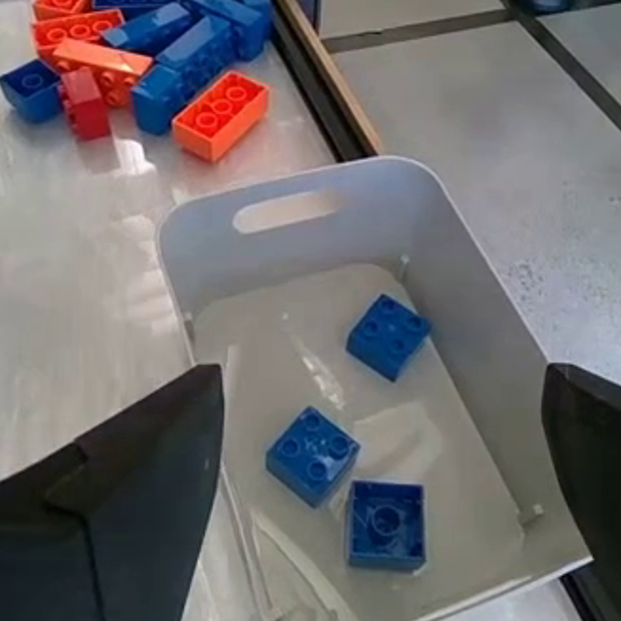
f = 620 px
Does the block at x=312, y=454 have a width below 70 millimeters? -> Yes.
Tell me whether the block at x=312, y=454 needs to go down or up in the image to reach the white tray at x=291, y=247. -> up
